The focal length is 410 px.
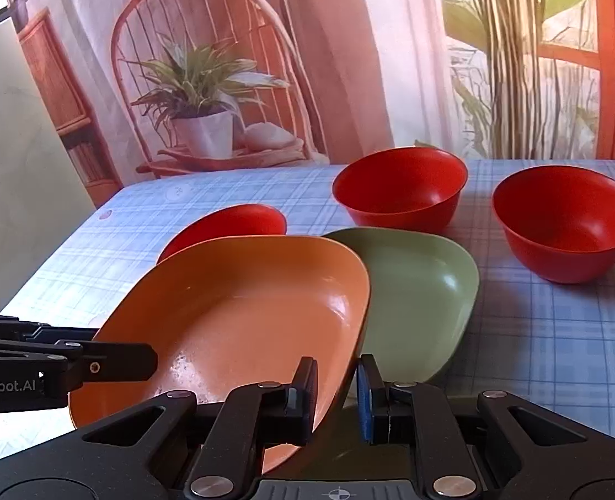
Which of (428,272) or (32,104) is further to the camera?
(32,104)

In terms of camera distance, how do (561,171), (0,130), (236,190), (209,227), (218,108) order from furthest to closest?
(0,130) > (218,108) > (236,190) > (209,227) > (561,171)

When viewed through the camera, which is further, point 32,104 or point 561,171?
point 32,104

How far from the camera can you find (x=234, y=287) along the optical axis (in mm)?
217

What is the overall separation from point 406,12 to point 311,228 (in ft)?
0.969

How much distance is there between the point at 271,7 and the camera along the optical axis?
50.0 centimetres

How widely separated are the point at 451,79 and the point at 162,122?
0.525m

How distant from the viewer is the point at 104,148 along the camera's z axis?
0.865 metres

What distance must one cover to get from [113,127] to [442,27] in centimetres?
69.2

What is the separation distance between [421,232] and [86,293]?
1.227 feet

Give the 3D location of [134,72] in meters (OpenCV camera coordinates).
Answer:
(-0.323, -0.331, 0.675)

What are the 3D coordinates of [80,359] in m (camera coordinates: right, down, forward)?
(-0.087, 0.040, 0.137)

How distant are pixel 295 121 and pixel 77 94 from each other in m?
0.547

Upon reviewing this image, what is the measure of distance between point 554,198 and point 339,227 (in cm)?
19.8

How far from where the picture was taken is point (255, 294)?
213 millimetres

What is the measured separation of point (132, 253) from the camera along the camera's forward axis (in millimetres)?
472

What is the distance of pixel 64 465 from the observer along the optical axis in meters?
0.055

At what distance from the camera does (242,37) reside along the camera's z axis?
0.548 meters

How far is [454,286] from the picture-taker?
271mm

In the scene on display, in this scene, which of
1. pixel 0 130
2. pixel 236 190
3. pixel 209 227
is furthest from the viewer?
pixel 0 130

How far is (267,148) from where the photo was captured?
670 millimetres

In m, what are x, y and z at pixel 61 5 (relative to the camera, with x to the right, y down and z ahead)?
(-0.507, -0.500, 0.624)

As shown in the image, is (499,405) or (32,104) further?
(32,104)
